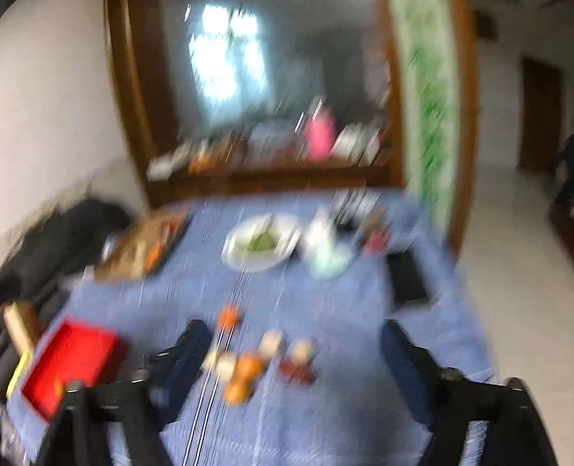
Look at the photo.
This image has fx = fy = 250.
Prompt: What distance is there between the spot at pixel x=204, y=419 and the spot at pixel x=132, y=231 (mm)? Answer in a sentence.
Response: The estimated distance from the spot at pixel x=132, y=231 to the spot at pixel x=204, y=419 is 658 mm.

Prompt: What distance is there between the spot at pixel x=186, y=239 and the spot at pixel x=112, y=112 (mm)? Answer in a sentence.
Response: The estimated distance from the spot at pixel x=112, y=112 to the spot at pixel x=186, y=239 is 1429 mm.

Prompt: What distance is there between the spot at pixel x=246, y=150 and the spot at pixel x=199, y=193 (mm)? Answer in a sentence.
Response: The estimated distance from the spot at pixel x=199, y=193 to the spot at pixel x=246, y=150 is 291 mm.

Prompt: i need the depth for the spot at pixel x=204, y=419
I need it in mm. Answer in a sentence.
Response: From the lens, the spot at pixel x=204, y=419 is about 242 mm away.

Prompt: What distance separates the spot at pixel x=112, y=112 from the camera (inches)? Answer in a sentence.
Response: Relative to the camera, the spot at pixel x=112, y=112 sits at a depth of 50.9 in.

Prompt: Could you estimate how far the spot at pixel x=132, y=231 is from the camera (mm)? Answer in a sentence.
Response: The spot at pixel x=132, y=231 is at a depth of 710 mm.

